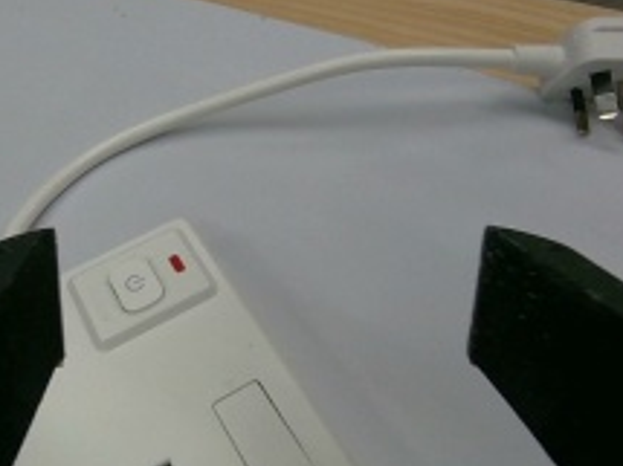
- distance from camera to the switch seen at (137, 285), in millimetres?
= 179
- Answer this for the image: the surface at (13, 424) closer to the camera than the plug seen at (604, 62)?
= Yep.
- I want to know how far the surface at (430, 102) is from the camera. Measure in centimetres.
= 26.5
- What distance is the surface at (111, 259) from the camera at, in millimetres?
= 185
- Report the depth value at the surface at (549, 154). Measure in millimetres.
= 247
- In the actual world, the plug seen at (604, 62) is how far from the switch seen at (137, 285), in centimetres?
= 17.8
